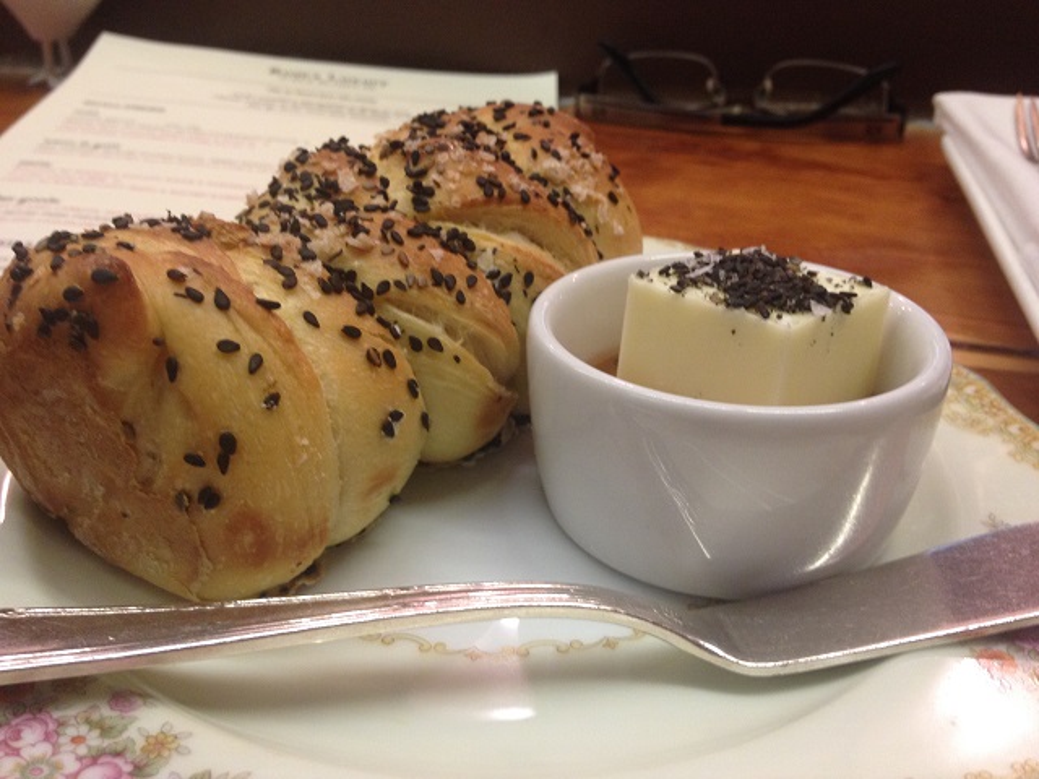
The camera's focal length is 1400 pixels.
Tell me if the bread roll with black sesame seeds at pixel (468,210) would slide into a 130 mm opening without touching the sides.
Yes.
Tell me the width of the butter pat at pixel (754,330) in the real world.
26 mm.
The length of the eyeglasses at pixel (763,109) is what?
114 mm.
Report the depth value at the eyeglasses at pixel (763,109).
492 mm.
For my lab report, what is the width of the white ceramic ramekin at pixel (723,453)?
65 mm.
